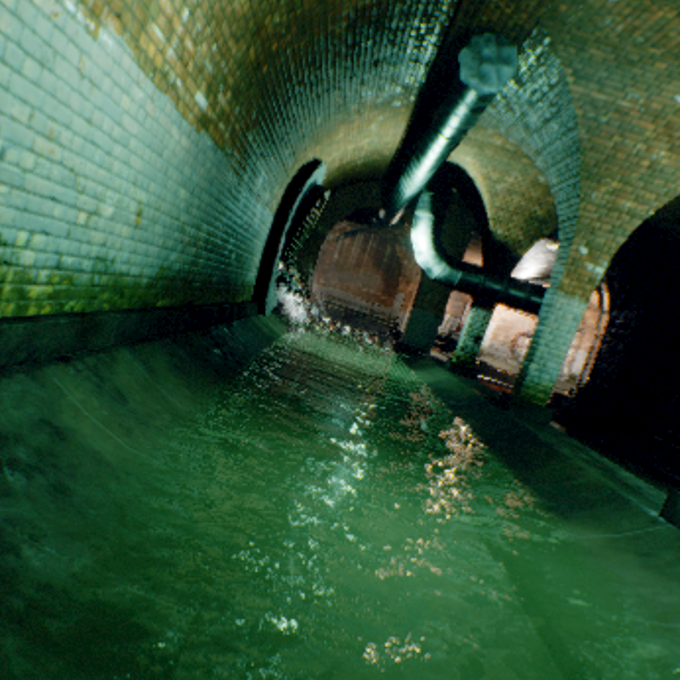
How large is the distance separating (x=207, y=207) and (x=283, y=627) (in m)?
5.04

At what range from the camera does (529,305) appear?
13986 mm

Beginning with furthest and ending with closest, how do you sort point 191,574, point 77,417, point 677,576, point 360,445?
point 360,445
point 677,576
point 77,417
point 191,574

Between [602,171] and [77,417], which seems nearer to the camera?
[77,417]

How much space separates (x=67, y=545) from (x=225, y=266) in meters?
6.73

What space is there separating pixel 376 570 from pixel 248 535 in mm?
719

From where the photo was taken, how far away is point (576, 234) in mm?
9198

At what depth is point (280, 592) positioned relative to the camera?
275 cm

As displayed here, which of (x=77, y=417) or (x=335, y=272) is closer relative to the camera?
(x=77, y=417)

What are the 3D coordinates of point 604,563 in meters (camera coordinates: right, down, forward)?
(1.73, 1.49, 4.23)

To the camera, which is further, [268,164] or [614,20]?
[268,164]

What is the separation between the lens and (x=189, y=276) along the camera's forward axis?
682cm

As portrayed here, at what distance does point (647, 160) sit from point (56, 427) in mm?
8200

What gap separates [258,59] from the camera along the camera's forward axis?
635cm

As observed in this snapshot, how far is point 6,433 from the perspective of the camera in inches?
102

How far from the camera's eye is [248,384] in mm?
6626

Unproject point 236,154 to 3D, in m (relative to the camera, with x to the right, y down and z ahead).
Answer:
(-1.19, -2.06, 7.15)

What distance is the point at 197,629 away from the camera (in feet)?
7.39

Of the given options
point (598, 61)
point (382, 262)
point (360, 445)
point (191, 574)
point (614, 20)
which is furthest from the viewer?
point (382, 262)

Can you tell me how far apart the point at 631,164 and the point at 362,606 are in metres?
7.68

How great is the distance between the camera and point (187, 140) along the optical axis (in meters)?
5.26

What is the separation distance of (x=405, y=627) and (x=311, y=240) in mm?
16661

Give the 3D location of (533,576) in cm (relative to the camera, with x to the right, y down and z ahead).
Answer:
(112, 140, 371)
